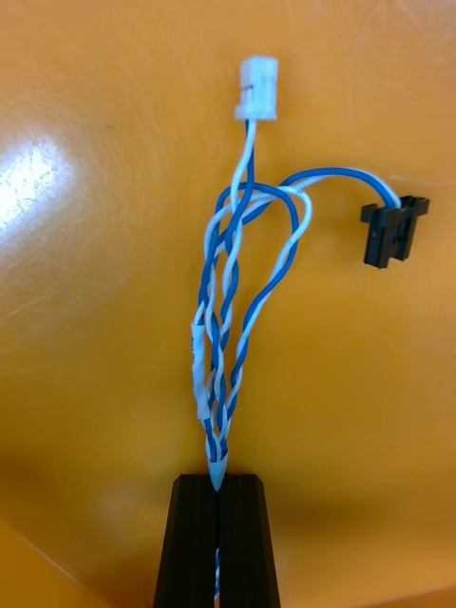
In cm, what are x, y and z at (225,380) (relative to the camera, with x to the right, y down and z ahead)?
(0.1, 1.7, 8.5)

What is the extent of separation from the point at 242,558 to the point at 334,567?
5.3cm

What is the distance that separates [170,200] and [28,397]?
0.202 feet

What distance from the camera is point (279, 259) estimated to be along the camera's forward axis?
0.071 metres

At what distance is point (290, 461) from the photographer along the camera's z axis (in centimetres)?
9.4

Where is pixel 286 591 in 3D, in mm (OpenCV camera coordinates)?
(22, 93, 120)

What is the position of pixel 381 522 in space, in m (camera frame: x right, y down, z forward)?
(0.044, 0.060, 0.102)

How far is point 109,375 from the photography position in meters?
0.087

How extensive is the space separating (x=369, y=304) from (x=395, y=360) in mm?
15

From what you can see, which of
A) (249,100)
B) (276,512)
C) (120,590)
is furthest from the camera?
(120,590)

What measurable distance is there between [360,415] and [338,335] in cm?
2.2

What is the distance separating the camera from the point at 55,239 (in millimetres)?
73

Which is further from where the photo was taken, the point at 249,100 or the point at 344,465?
the point at 344,465

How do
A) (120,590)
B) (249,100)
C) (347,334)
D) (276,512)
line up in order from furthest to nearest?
(120,590), (276,512), (347,334), (249,100)

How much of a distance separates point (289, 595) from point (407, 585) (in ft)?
0.119

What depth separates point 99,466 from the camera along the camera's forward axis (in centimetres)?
10.1

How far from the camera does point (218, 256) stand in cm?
7.2

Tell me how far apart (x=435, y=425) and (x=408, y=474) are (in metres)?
0.017

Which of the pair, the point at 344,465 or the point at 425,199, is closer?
the point at 425,199

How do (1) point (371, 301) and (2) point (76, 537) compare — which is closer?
(1) point (371, 301)

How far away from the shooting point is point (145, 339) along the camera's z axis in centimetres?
8.2

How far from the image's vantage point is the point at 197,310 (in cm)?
7.7

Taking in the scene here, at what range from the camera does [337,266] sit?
71 mm
